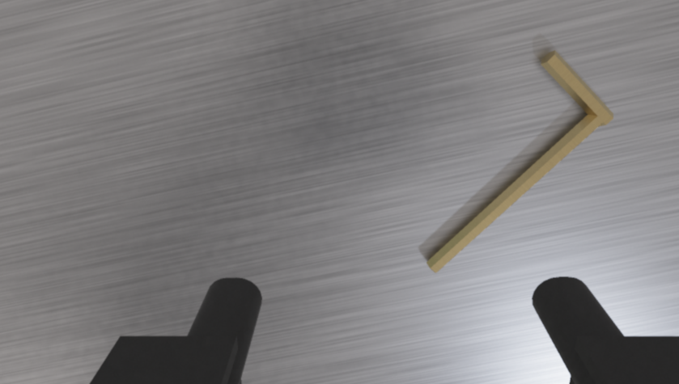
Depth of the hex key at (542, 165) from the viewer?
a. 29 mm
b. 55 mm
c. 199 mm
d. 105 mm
c.
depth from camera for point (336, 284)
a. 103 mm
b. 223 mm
b.
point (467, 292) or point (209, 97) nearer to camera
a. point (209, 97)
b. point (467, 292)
a.
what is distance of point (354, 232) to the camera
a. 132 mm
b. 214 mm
b.
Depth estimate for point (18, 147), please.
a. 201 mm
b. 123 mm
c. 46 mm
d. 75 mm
a.
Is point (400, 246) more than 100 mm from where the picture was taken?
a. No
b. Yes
b.
